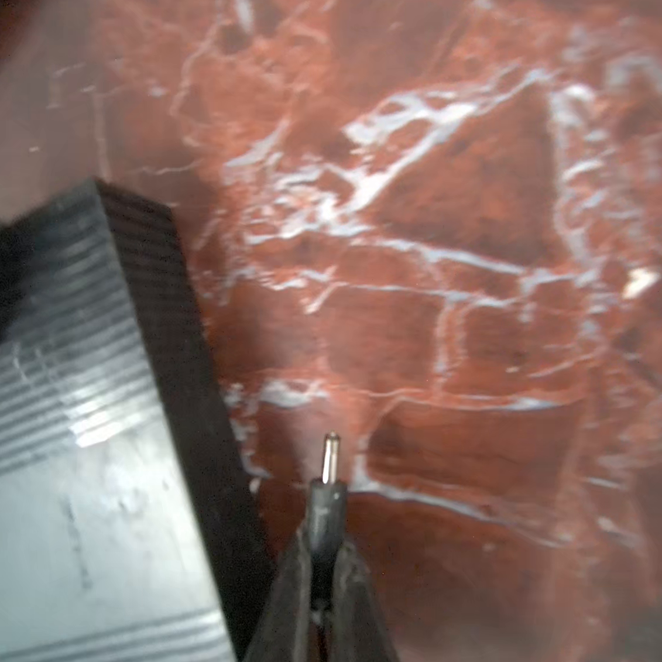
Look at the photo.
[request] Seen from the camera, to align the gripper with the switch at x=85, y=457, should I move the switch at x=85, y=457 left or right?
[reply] right
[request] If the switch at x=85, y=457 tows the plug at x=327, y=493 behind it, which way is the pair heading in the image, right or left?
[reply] left
